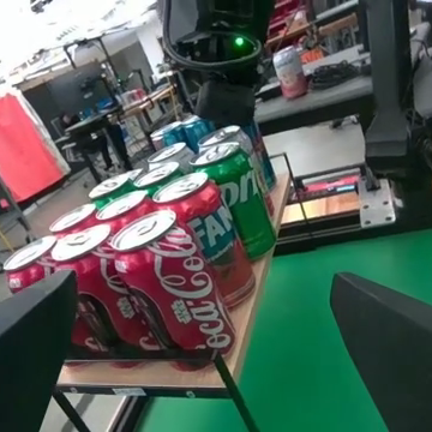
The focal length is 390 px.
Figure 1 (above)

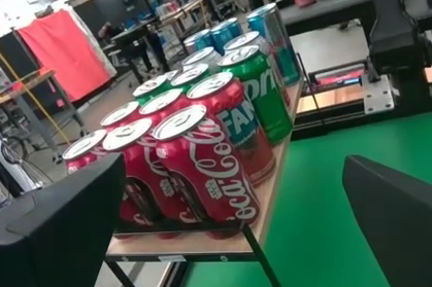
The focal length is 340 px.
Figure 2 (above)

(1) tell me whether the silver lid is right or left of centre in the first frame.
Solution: Left
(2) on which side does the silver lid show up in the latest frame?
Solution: Left
